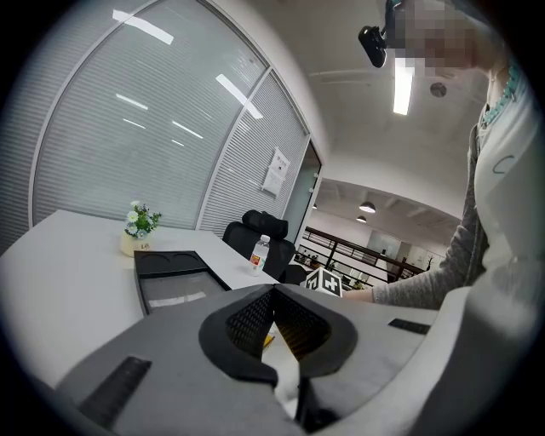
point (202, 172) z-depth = 79 cm
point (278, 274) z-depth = 77 cm
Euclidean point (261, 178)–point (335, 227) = 406 cm
